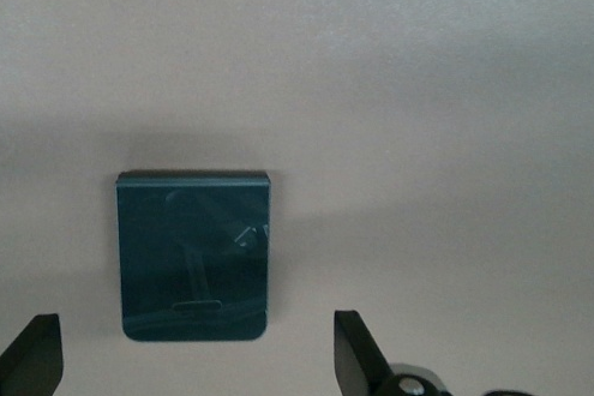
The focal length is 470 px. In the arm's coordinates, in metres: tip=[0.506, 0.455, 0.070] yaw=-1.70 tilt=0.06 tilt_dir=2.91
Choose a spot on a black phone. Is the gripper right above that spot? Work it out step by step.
Black phone: pixel (192, 256)
Where the gripper would land: (204, 262)
Gap right in the picture ≈ -0.005 m
Gap up in the picture ≈ 0.003 m
Picture right, in the arm's axes = (cos(yaw), sin(yaw)) = (cos(-1.70), sin(-1.70)) = (-0.129, -0.992)
Picture up, in the arm's axes = (-sin(yaw), cos(yaw)) = (0.992, -0.129)
Move = gap right × picture right + gap up × picture up = -0.005 × (-0.129, -0.992) + 0.003 × (0.992, -0.129) = (0.004, 0.005) m
Goal = tip + move = (0.506, 0.455) + (0.004, 0.005) = (0.510, 0.460) m
Length of the move = √(0.004² + 0.005²) = 0.006 m
Lined up (within 0.02 m)? 0.006 < 0.02, so yes
